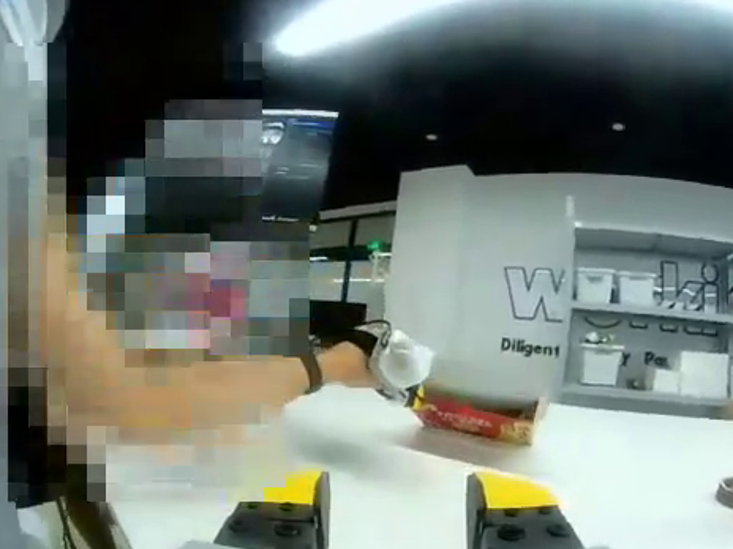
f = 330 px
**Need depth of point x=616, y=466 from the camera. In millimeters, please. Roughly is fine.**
around 396 mm

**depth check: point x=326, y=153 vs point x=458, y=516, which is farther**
point x=326, y=153

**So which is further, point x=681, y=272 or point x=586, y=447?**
point x=681, y=272

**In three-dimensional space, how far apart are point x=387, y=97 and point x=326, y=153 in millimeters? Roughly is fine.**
around 1909 mm

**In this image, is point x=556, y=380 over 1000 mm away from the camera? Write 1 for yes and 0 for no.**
1

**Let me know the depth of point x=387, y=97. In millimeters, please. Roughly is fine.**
around 2389 mm

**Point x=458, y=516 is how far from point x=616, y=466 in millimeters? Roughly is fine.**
around 361 mm

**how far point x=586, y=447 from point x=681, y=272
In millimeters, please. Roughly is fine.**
around 2582 mm

